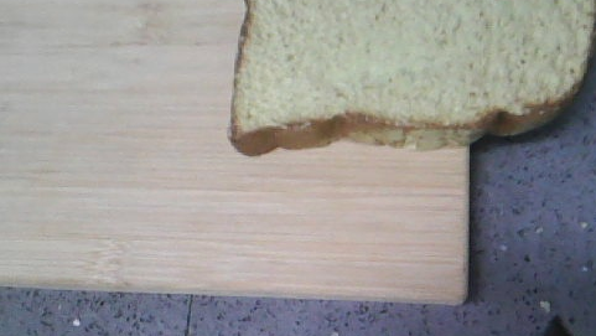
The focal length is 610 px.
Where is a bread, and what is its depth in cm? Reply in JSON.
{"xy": [423, 46], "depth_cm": 23.9}
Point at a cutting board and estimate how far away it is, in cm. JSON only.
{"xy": [103, 179], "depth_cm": 25.7}
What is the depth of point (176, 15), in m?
0.275
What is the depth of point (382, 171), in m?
0.245
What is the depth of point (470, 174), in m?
0.257
